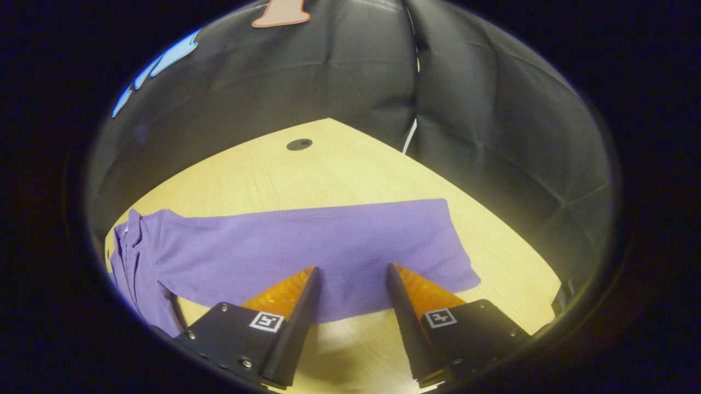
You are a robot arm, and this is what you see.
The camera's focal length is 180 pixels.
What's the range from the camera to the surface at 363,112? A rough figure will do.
About 47 cm.
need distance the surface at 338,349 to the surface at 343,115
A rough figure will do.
58 cm or so.
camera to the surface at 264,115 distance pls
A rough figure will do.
Close to 36 cm.
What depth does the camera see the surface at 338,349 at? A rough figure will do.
10 cm or so.
